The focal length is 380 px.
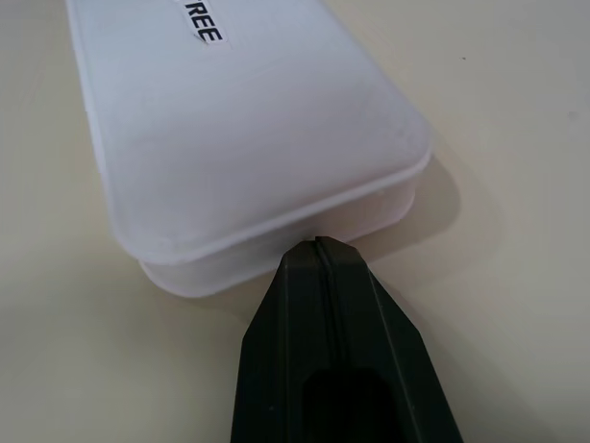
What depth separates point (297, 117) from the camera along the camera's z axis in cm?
9.5

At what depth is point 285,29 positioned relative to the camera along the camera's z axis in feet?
0.380

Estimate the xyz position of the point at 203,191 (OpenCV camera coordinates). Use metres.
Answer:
(-0.020, -0.007, 0.084)

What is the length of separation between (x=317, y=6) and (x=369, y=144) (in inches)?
2.47

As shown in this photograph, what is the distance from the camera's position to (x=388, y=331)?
0.064 meters

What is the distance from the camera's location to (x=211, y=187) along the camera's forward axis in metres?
0.085

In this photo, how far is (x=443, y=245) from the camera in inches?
4.11

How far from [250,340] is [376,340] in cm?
2.1

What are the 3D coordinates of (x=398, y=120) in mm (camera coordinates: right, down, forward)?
(26, -25, 94)

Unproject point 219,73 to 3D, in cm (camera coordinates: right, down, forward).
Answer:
(-2.1, -4.2, 10.6)

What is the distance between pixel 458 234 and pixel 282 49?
2.89 inches

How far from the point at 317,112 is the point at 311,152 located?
0.53 inches

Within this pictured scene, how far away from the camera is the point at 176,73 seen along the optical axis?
108 mm

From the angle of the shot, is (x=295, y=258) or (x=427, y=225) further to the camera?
(x=427, y=225)

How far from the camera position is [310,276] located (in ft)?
0.233

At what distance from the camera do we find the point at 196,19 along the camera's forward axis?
12.4 centimetres

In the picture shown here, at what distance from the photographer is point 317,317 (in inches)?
2.52

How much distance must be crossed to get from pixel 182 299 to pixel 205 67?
0.065 metres

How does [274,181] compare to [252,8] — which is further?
[252,8]
